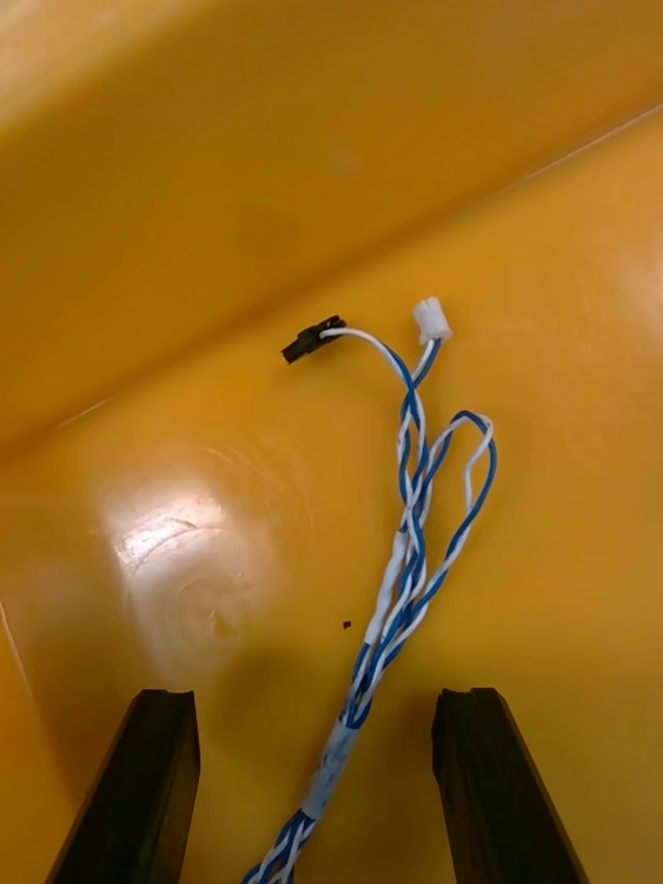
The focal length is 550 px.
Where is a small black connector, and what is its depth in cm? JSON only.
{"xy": [311, 339], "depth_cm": 10.9}
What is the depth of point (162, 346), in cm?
11.6
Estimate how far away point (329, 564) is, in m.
0.115
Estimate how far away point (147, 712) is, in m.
0.095
